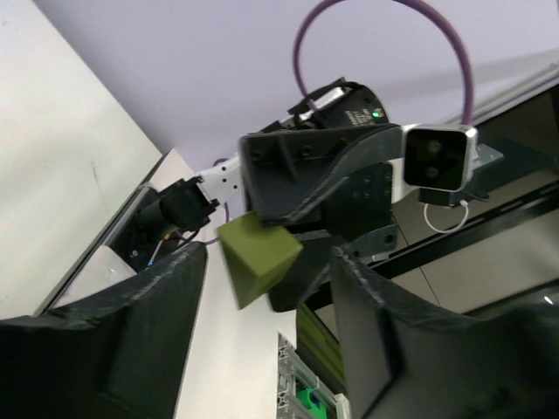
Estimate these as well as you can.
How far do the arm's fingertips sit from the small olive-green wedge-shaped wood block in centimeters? 0.8
